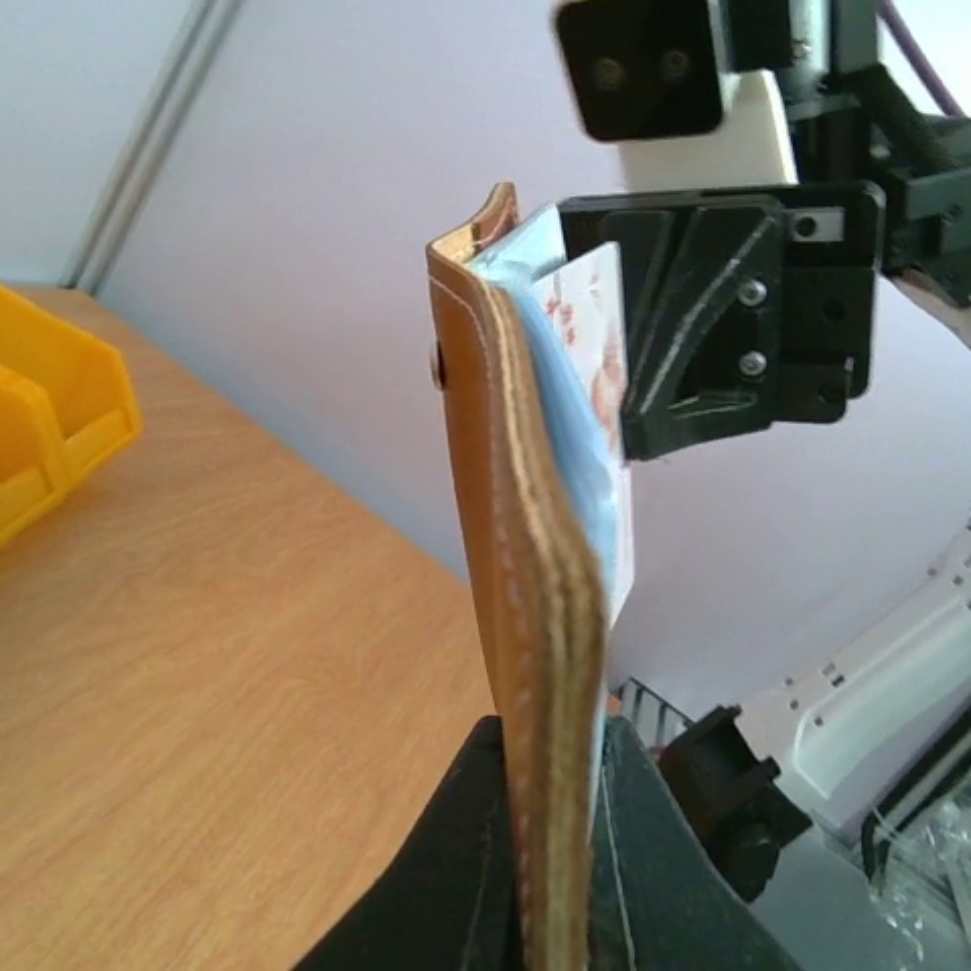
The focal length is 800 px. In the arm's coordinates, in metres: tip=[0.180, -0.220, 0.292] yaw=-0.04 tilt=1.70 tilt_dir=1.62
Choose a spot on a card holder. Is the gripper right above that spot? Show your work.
Card holder: pixel (534, 566)
Spot straight below the gripper: below the picture
Offset right in the picture ≈ -0.018 m
Offset up in the picture ≈ -0.011 m (measured parallel to the ground, though from here the point appears above the landing spot)
Picture right, in the arm's axes = (cos(yaw), sin(yaw)) = (cos(-0.04), sin(-0.04)) = (0.999, -0.040)
Picture up, in the arm's axes = (-sin(yaw), cos(yaw)) = (0.040, 0.999)
Move = offset right × picture right + offset up × picture up = -0.018 × (0.999, -0.040) + (-0.011) × (0.040, 0.999) = (-0.018, -0.010) m
Target = tip + move = (0.180, -0.220) + (-0.018, -0.010) = (0.162, -0.230) m
Distance to move = √((-0.018)² + (-0.010)²) = 0.021 m
Lined up (within 0.02 m)? 0.021 ≥ 0.02, so no
